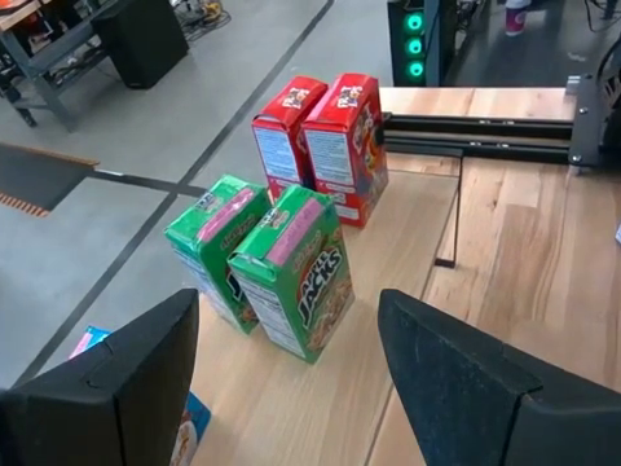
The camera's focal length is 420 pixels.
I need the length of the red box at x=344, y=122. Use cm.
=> Roughly 13.4cm
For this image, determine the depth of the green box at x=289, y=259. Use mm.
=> Roughly 257mm
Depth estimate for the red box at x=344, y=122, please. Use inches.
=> Roughly 12.9in
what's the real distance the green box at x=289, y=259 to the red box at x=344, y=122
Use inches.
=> Roughly 5.3in
